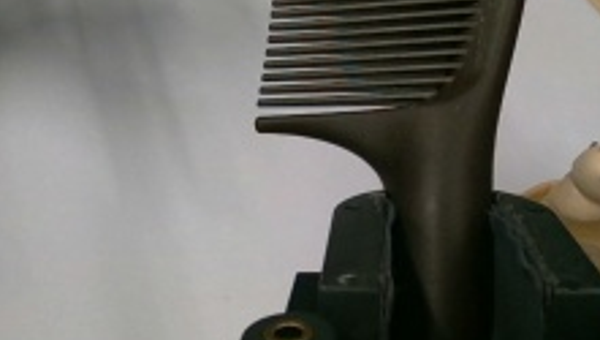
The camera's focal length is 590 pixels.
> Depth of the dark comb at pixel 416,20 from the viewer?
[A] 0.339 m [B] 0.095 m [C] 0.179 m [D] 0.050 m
B
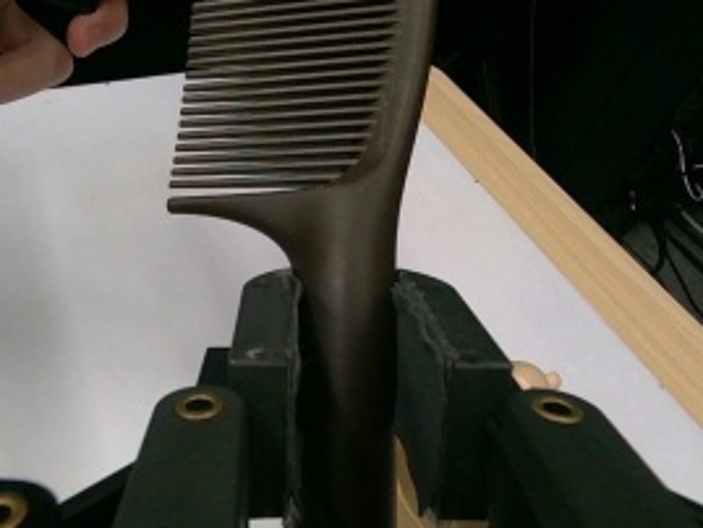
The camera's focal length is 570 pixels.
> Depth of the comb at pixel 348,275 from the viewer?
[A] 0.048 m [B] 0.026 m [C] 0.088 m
C
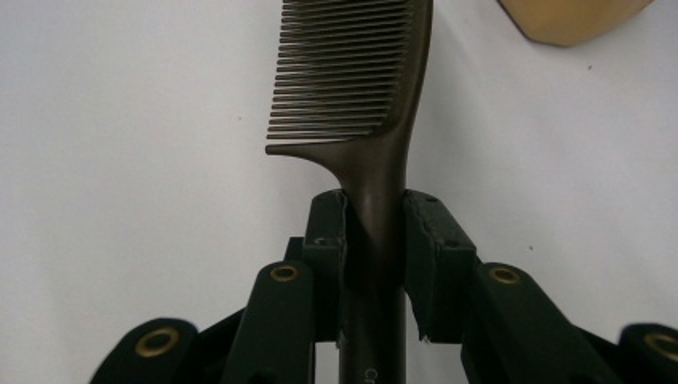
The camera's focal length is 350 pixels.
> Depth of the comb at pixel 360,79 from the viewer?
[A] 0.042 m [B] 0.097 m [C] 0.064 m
B
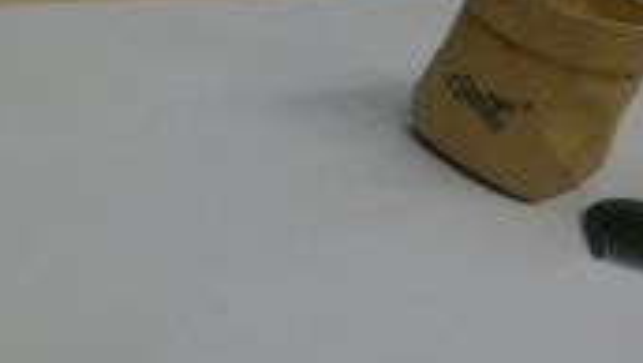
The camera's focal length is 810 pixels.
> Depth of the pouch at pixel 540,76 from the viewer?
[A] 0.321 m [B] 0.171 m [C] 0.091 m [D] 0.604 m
A
